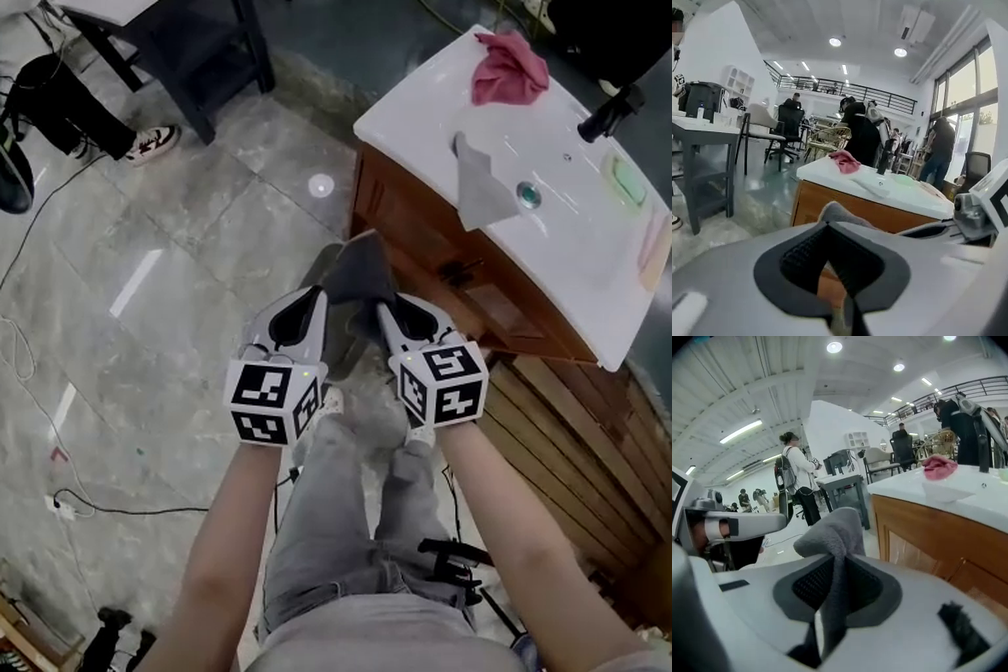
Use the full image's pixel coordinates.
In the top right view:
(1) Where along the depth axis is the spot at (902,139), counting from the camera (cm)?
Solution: Depth: 523.4 cm.
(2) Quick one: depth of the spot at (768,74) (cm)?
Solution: Roughly 354.6 cm from the viewpoint.
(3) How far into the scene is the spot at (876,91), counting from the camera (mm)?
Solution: It's 5601 mm away.
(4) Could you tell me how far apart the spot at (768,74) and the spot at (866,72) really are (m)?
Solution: Roughly 4.562 m in a straight line.
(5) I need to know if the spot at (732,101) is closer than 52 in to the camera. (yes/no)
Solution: No.
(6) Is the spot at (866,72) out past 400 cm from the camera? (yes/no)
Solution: Yes.
